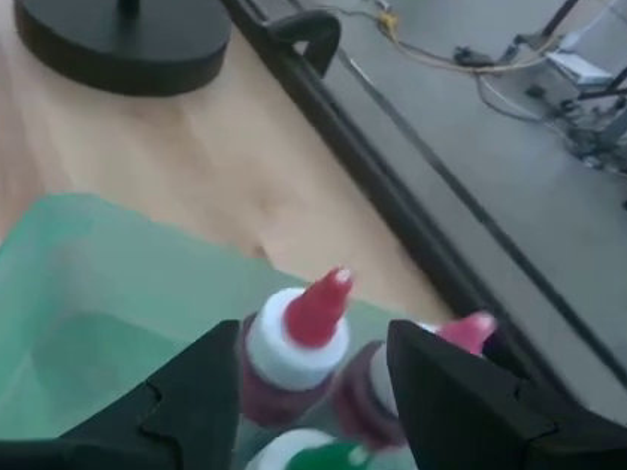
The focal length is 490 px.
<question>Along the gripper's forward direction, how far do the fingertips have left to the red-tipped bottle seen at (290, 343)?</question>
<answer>Roughly 0.023 m.</answer>
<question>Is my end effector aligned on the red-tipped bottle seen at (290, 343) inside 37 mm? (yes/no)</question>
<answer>yes</answer>
